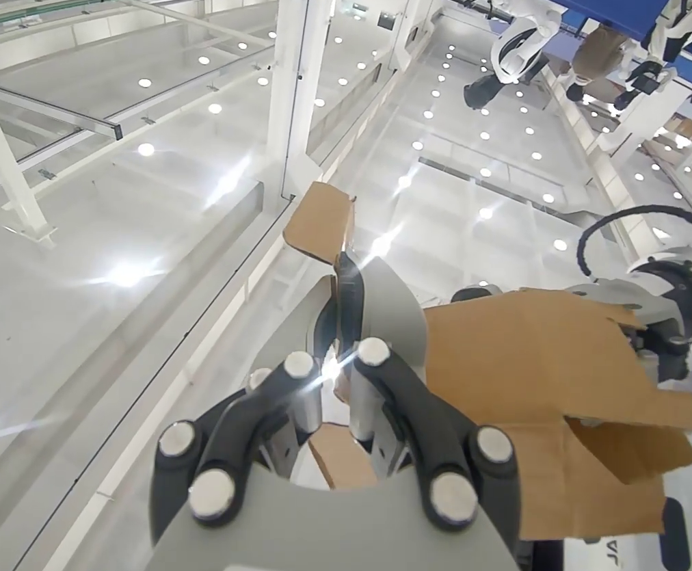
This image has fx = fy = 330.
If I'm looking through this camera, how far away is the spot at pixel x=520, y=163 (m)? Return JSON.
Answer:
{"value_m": 6.51}
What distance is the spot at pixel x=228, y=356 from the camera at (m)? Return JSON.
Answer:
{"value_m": 4.35}
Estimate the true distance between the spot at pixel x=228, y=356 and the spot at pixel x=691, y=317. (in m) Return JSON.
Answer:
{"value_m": 4.58}
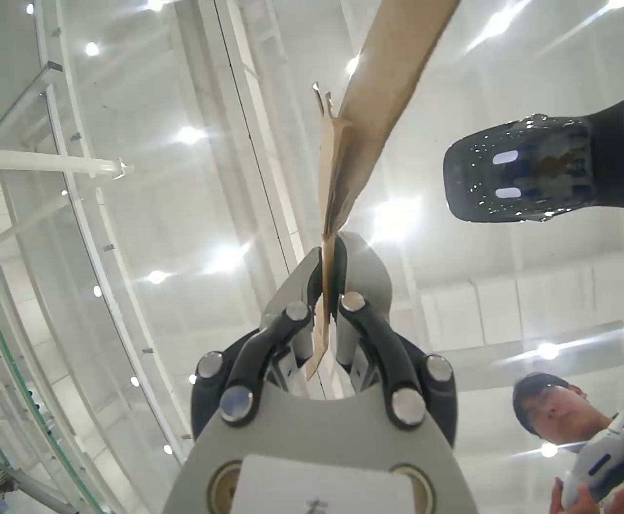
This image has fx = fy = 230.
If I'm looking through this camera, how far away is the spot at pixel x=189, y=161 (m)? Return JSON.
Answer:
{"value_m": 3.50}
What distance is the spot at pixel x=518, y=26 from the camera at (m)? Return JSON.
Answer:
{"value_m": 2.27}
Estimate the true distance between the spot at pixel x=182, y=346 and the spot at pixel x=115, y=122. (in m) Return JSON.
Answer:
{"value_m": 3.74}
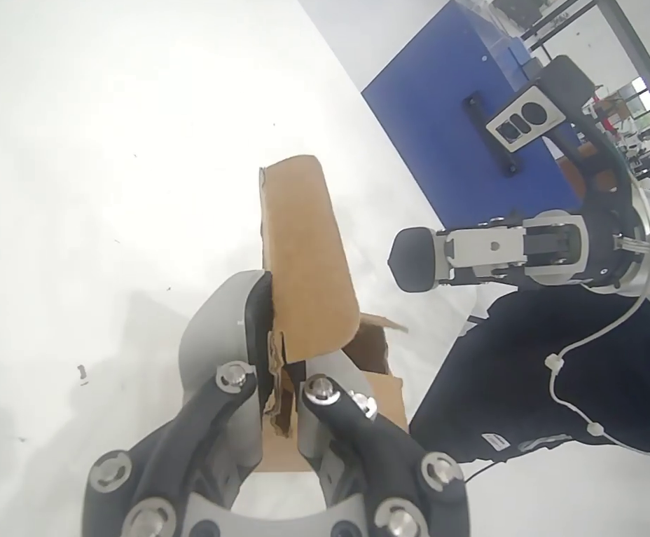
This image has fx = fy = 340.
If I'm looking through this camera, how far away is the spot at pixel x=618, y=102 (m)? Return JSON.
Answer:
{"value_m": 4.38}
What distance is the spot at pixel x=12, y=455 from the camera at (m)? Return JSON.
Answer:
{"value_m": 0.14}
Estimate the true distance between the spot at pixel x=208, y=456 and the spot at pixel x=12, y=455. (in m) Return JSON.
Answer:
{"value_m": 0.16}
